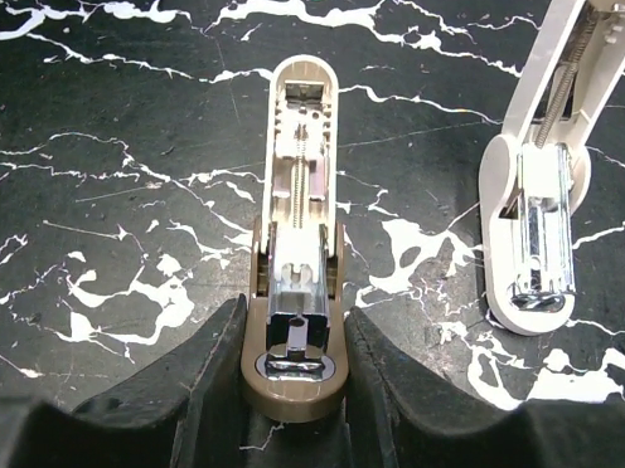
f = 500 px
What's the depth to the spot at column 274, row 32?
Estimated at 20.1 cm.

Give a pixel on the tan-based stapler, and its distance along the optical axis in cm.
column 296, row 253, 13.2 cm

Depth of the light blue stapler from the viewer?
I don't see a light blue stapler.

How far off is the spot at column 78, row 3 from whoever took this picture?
The camera is 19.8 cm from the spot at column 78, row 3.

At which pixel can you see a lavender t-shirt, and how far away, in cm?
I can't answer that: there isn't a lavender t-shirt in the photo.

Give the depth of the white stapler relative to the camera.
It's roughly 16.3 cm from the lens.

